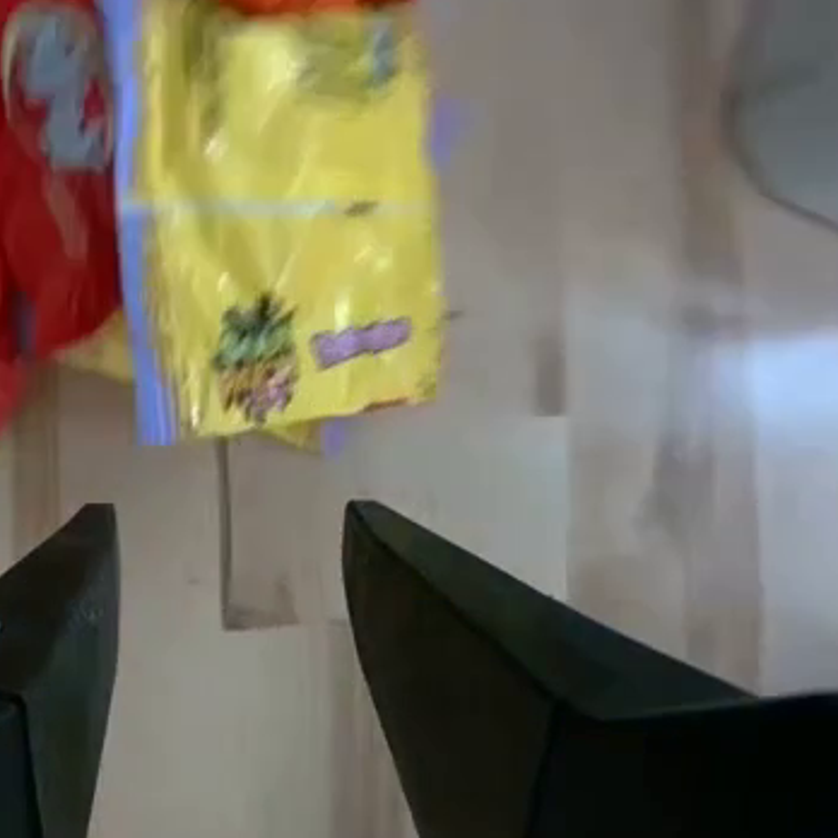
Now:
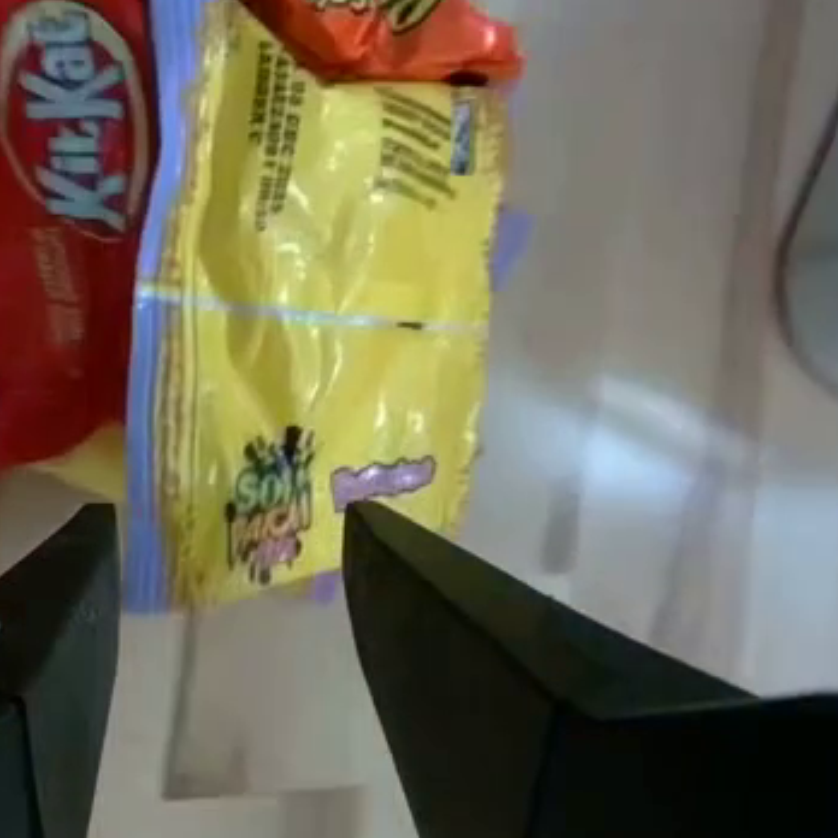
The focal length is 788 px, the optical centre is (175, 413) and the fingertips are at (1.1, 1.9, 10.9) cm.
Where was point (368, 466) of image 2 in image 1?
[345, 330]
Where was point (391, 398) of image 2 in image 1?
[353, 269]
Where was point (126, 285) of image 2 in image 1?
[110, 203]
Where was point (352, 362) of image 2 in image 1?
[310, 241]
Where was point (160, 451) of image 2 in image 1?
[155, 320]
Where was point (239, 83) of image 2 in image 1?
[174, 36]
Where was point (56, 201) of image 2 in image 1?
[56, 148]
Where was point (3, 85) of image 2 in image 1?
[7, 72]
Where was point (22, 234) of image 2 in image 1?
[35, 178]
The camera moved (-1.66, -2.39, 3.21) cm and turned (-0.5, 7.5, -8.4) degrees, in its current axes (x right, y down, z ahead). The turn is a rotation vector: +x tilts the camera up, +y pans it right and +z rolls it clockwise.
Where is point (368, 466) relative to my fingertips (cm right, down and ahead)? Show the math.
Match in image 1: (345, 330)
Lens distortion: small
Without the rotation = (345, 330) rotated by (0.5, -7.5, 8.4) degrees = (250, 343)
Shift in y = 343 - 466 = -123 px
Pixels from centre = 343 - 413 = -70 px
Depth = (focal length × move down - pixels from centre × move ahead) / shift = (788 × (-2.39) - (-70) × 3.21) / (-123) = (-1883.32 - (-224.7)) / (-123) = -1658.62 / (-123) = 13.5 cm
Right of the camera = (x - centre x) × depth / focal length = (368 - 175) × 13.5 / 788 = 3.3 cm
Down from the camera = (y - centre y) × depth / focal length = (466 - 413) × 13.5 / 788 = 0.9 cm
Offset = (right, down, depth) - fingertips = (3.3, 0.9, 13.5) - (1.1, 1.9, 10.9) = (2.2, -1.0, 2.6) cm
Between the fingers? no
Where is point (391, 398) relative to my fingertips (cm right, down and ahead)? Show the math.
Match in image 1: (353, 269)
Lens distortion: small
Without the rotation = (353, 269) rotated by (0.5, -7.5, 8.4) degrees = (267, 285)
Shift in x = 267 - 391 = -124 px
Pixels from centre = 267 - 175 = 92 px
Depth = (focal length × move right - pixels from centre × move ahead) / shift = (788 × (-1.66) - 92 × 3.21) / (-124) = (-1308.08 - 295.32) / (-124) = -1603.4 / (-124) = 12.9 cm
Right of the camera = (x - centre x) × depth / focal length = (391 - 175) × 12.9 / 788 = 3.5 cm
Down from the camera = (y - centre y) × depth / focal length = (398 - 413) × 12.9 / 788 = -0.2 cm
Offset = (right, down, depth) - fingertips = (3.5, -0.2, 12.9) - (1.1, 1.9, 10.9) = (2.4, -2.1, 2.0) cm
Between the fingers? no
